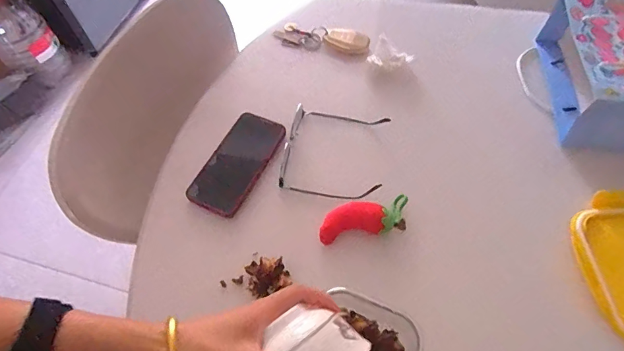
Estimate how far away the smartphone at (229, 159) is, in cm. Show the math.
Opposite edges: (268, 119), (205, 209)
True span across the view: about 16.1 cm
Apparent span = sqrt((268 - 205)^2 + (209 - 119)^2) = 110 px
Focal length: about 410 px
Depth = focal length * true span / apparent span = 410 * 16.1 / 110 = 60.0 cm
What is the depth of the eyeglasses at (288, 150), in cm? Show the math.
Opposite edges: (279, 167), (382, 184)
True span across the view: about 15.5 cm
Apparent span = sqrt((382 - 279)^2 + (184 - 167)^2) = 104 px
Depth = focal length * true span / apparent span = 410 * 15.5 / 104 = 61.1 cm
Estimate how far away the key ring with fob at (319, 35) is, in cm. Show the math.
Opposite edges: (273, 32), (369, 44)
True span across the view: about 17.4 cm
Apparent span = sqrt((369 - 273)^2 + (44 - 32)^2) = 97 px
Depth = focal length * true span / apparent span = 410 * 17.4 / 97 = 73.5 cm
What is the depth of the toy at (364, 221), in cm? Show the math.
Opposite edges: (319, 227), (402, 209)
True span across the view: about 11.1 cm
Apparent span = sqrt((402 - 319)^2 + (227 - 209)^2) = 85 px
Depth = focal length * true span / apparent span = 410 * 11.1 / 85 = 53.5 cm
